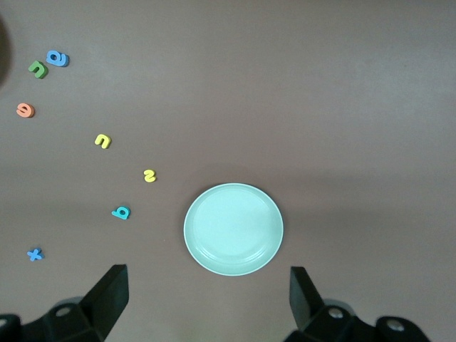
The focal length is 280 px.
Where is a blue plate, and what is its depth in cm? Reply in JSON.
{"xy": [233, 224], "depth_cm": 57.0}
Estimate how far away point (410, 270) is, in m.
0.603
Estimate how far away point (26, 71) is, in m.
0.500
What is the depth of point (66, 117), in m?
0.520
